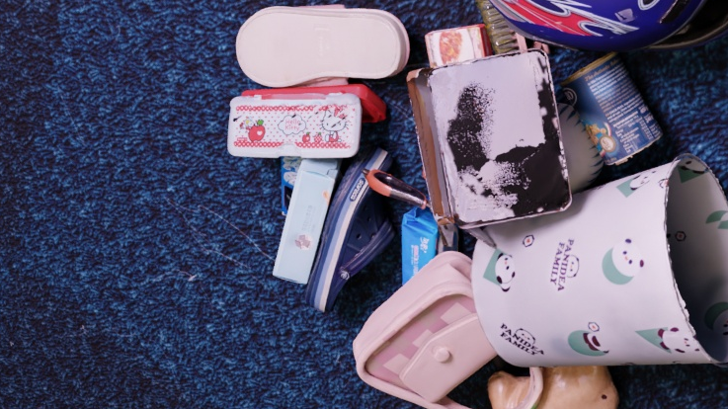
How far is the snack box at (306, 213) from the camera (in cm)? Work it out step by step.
Edges: (321, 159), (288, 280)
Actual size parallel to the image plane ≈ 17.0 cm
Apparent size = √((321 - 288)² + (280 - 159)²) = 125 px
Focal length ≈ 910 px
Distance = focal length × actual size / apparent size = 910 × 17.0 / 125 = 123.8 cm
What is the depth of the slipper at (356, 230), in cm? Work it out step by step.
Edges: (373, 148), (328, 308)
Actual size parallel to the image plane ≈ 22.4 cm
Apparent size = √((373 - 328)² + (308 - 148)²) = 166 px
Distance = focal length × actual size / apparent size = 910 × 22.4 / 166 = 122.8 cm
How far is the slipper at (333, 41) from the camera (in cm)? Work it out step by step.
Edges: (235, 47), (409, 44)
Actual size parallel to the image plane ≈ 22.4 cm
Apparent size = √((409 - 235)² + (47 - 44)²) = 174 px
Distance = focal length × actual size / apparent size = 910 × 22.4 / 174 = 117.1 cm
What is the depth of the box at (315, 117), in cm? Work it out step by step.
Edges: (228, 119), (385, 119)
Actual size parallel to the image plane ≈ 20.4 cm
Apparent size = 385 - 228 = 157 px
Distance = focal length × actual size / apparent size = 910 × 20.4 / 157 = 118.2 cm
